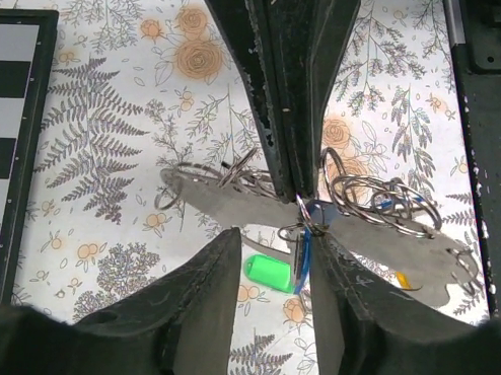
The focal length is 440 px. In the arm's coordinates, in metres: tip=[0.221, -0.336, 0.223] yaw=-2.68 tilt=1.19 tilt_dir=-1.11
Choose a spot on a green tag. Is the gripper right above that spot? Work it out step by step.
Green tag: at (267, 271)
Going straight down, the gripper lands at: (273, 291)
Offset right in the picture: about -0.005 m
Offset up in the picture: about 0.015 m
Picture right, in the arm's axes = (cos(yaw), sin(yaw)) = (cos(-2.68), sin(-2.68)) = (-0.895, -0.445)
Picture up, in the arm's axes = (-sin(yaw), cos(yaw)) = (0.445, -0.895)
Move = offset right * picture right + offset up * picture up = -0.005 * (-0.895, -0.445) + 0.015 * (0.445, -0.895) = (0.011, -0.011) m
New position = tip + move = (0.221, -0.336) + (0.011, -0.011) = (0.232, -0.347) m
Distance to move = sqrt(0.011^2 + (-0.011)^2) = 0.016 m
Lined up (within 0.02 m)? 0.016 < 0.02, so yes
